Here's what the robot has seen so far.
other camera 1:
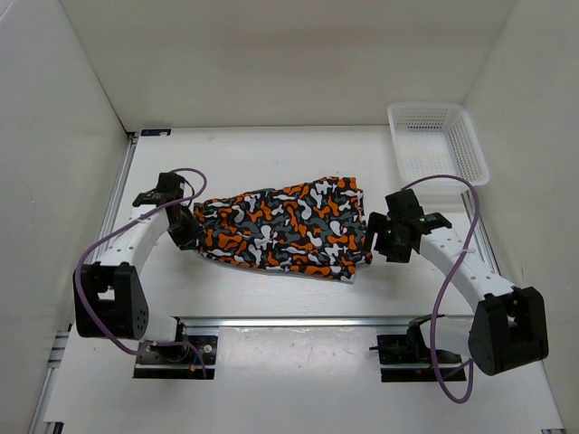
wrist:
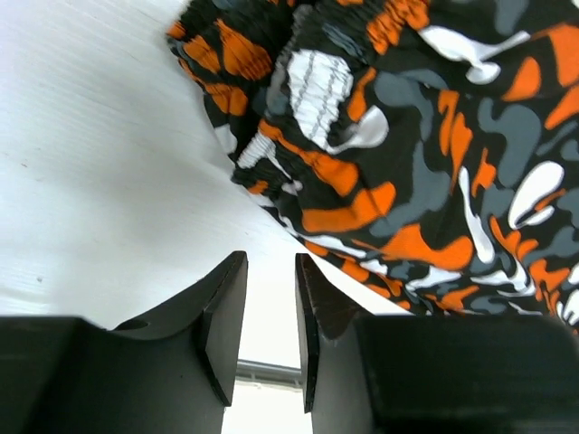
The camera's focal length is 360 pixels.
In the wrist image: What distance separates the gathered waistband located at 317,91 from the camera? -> 0.128 metres
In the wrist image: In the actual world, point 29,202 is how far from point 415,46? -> 0.205 metres
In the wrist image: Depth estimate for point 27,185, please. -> 0.186 metres
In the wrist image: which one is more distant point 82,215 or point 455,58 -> point 82,215
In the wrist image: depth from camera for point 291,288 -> 0.272 metres
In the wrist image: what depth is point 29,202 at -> 0.192 metres
